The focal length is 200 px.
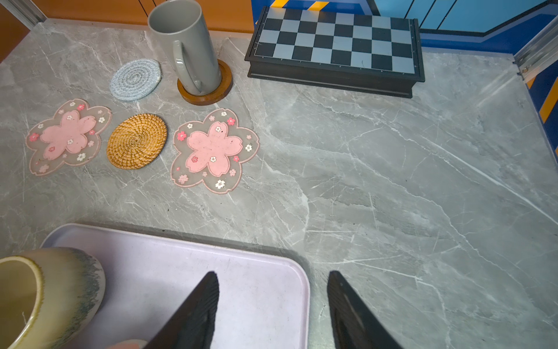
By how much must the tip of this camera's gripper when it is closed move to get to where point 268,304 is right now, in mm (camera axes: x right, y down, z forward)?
(-7, 109, 154)

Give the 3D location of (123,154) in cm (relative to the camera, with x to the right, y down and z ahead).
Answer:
(-26.1, -2.5, 34.0)

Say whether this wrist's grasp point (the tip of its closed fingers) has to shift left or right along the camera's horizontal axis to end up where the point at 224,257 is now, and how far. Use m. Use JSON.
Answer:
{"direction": "left", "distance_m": 0.068}

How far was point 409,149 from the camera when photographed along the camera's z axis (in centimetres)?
32.4

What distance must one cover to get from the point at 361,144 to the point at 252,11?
37.0cm

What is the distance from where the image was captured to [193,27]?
0.278 m

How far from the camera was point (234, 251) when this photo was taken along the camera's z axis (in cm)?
26.5

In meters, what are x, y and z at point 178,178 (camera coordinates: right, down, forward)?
(-0.157, 0.012, 0.323)

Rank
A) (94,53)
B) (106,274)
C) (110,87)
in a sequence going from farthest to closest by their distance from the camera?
(94,53) > (110,87) > (106,274)

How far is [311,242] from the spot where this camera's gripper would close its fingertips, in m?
0.195

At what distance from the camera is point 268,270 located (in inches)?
10.36

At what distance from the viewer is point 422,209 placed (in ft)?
0.940

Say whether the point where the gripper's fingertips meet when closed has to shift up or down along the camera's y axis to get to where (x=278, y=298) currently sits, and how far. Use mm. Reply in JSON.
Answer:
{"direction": "down", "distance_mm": 103}

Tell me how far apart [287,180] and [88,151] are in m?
0.359

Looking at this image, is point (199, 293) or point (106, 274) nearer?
point (199, 293)

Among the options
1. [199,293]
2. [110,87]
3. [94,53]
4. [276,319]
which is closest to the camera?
[199,293]

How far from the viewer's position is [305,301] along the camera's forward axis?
0.245 metres

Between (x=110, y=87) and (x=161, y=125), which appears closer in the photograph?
(x=161, y=125)

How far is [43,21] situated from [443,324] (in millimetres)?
1059

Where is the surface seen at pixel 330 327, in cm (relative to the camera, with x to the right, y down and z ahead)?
(7.0, 17.9, 24.0)

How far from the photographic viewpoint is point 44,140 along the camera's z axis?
1.194ft

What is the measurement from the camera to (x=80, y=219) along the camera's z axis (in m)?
0.306

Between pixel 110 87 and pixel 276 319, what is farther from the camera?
pixel 110 87

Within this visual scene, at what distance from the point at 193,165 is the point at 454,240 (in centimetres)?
40.1

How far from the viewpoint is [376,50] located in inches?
14.24

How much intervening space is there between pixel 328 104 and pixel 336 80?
0.046 metres

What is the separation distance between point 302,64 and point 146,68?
0.329m
